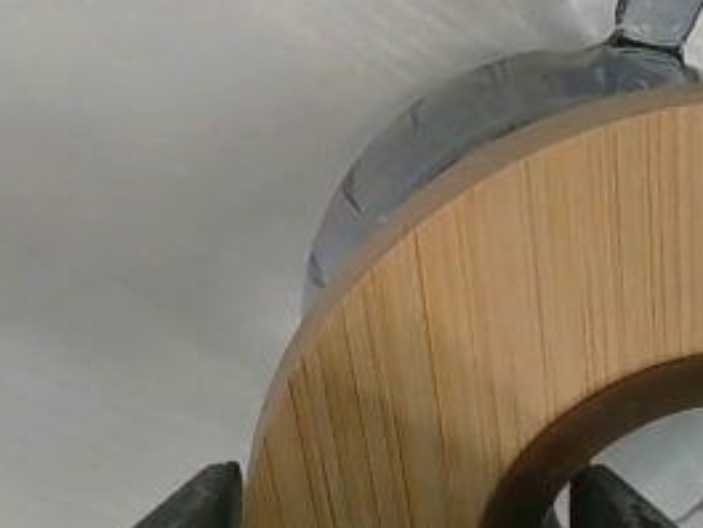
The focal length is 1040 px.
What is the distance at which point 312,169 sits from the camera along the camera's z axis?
22.1cm

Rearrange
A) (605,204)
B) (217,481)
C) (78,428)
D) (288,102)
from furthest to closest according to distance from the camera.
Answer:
(78,428) → (288,102) → (217,481) → (605,204)

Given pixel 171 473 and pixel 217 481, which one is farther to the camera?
pixel 171 473

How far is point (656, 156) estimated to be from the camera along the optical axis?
112 mm

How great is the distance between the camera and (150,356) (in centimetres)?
23.2

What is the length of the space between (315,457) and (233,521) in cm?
1.8

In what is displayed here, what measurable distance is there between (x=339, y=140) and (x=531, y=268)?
10.9 cm

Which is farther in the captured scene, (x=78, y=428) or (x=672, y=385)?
(x=78, y=428)

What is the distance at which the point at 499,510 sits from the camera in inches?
4.94

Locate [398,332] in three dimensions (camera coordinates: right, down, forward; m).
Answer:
(0.005, 0.008, 0.118)

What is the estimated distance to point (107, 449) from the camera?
0.239 metres

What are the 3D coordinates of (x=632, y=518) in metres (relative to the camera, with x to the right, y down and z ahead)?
(0.032, 0.029, 0.115)

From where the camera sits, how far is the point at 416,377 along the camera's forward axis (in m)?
0.120

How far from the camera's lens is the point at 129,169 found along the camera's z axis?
0.720 ft

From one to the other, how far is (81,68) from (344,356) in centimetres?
11.8

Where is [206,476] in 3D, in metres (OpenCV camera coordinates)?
(-0.019, 0.028, 0.136)

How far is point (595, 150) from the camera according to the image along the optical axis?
11.2cm

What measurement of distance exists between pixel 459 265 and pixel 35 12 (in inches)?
5.04

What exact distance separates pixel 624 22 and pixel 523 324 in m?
0.100

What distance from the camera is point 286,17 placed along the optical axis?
0.693 feet

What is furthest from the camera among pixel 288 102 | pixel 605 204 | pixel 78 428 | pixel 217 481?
pixel 78 428
